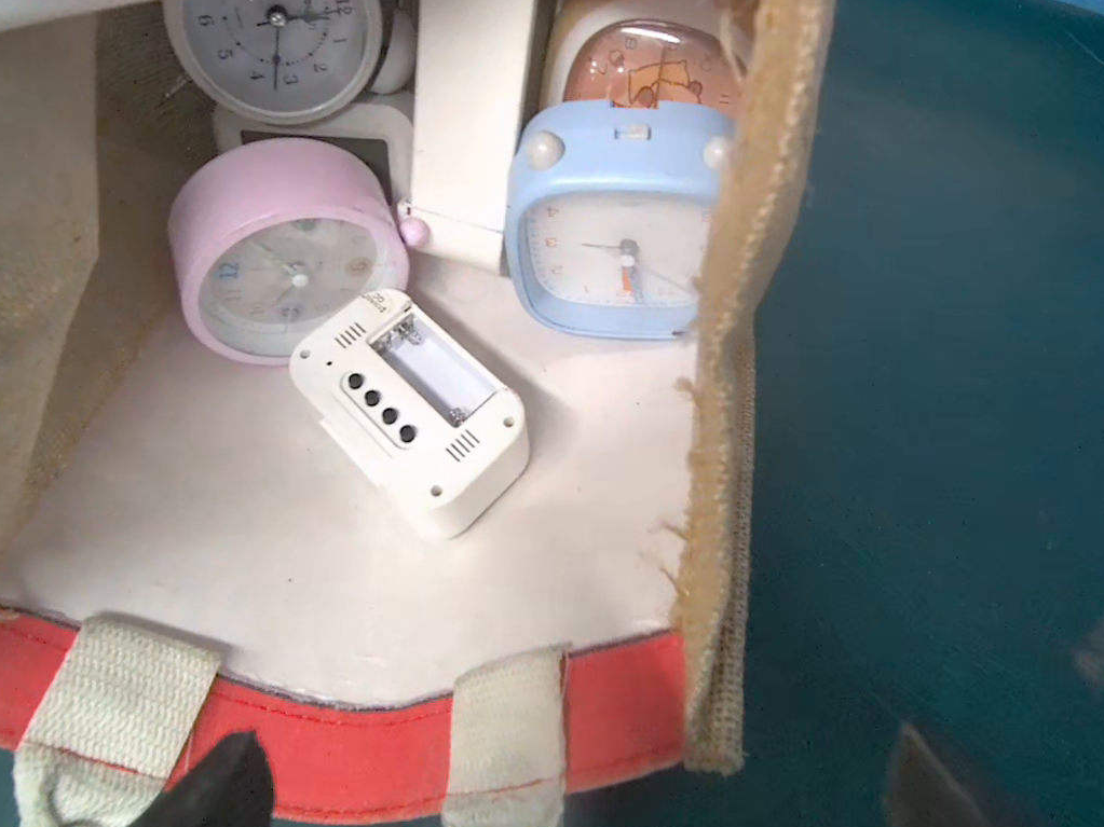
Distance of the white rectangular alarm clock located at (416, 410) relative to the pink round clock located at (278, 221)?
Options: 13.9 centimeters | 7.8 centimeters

7.8 centimeters

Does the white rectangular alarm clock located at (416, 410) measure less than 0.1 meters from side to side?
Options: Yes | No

Yes

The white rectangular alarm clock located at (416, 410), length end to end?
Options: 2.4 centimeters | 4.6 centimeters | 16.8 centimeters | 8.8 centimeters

8.8 centimeters

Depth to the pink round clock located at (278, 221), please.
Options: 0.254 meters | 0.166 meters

0.254 meters

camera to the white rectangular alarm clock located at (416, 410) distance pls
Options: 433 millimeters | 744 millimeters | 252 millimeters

252 millimeters

